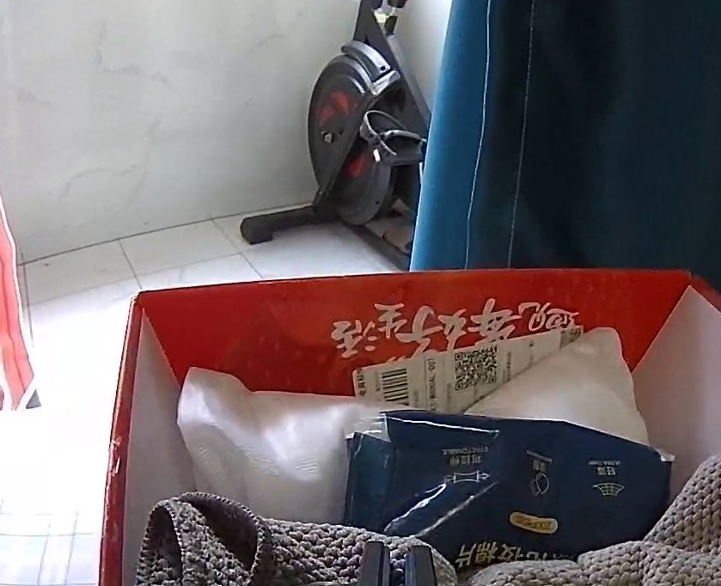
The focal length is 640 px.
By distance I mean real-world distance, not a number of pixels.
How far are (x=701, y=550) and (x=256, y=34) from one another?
187.8cm

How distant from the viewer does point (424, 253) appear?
1.671 ft

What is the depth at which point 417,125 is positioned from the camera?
1.424 metres

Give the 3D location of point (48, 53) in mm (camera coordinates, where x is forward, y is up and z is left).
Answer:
(1546, 691, 851)

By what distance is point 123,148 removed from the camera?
1774mm

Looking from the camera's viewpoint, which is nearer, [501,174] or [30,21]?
[501,174]

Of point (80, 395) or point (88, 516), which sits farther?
point (80, 395)

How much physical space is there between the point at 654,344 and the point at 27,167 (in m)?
1.766

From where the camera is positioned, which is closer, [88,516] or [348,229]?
[88,516]

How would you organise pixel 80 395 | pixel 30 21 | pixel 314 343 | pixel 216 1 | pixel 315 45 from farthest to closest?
pixel 315 45
pixel 216 1
pixel 30 21
pixel 80 395
pixel 314 343

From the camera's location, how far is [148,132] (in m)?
1.790

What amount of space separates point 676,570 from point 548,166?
0.296 metres

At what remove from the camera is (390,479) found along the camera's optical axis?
0.733 ft

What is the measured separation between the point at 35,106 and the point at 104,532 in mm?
1763

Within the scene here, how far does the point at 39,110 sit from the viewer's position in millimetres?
1602

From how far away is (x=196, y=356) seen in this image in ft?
0.972

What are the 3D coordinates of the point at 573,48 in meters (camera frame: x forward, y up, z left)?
(0.374, 0.160, -0.131)

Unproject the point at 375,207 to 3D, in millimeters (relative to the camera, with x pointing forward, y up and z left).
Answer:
(1652, 221, -36)

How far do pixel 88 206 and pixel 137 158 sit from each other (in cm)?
20.0

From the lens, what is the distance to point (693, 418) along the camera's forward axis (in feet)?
1.025

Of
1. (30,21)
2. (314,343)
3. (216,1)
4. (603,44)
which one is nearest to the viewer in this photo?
(314,343)

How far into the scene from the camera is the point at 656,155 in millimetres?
413

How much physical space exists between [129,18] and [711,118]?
5.385 ft
